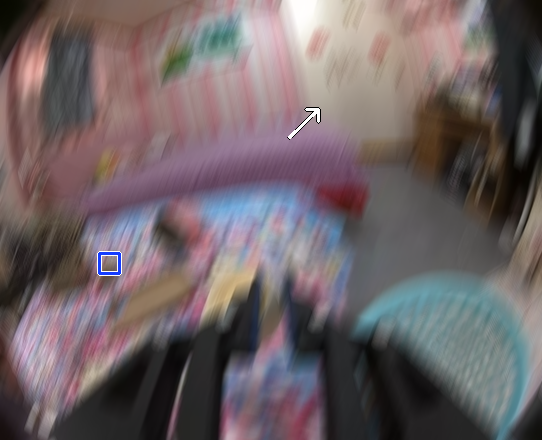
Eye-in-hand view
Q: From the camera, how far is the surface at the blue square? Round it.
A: 31cm.
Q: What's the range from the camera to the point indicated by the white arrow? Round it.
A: 201cm.
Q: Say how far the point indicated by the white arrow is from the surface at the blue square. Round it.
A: 230cm.
